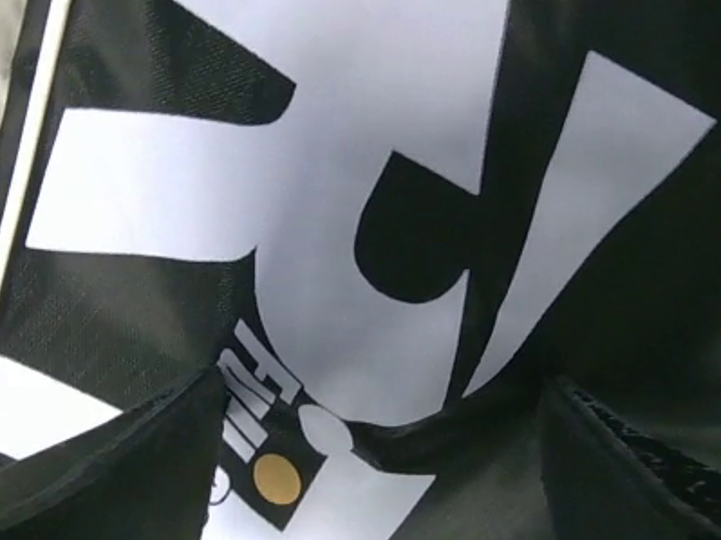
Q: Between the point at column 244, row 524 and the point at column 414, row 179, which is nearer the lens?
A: The point at column 414, row 179.
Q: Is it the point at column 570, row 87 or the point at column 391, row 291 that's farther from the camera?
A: The point at column 391, row 291.
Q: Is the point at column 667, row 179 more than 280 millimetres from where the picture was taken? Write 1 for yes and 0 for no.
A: 0
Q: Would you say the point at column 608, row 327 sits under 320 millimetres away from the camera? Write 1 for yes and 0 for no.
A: 1
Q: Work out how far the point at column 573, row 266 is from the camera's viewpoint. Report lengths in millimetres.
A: Around 140 millimetres.
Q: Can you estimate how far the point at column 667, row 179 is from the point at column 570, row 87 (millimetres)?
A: Around 26 millimetres.
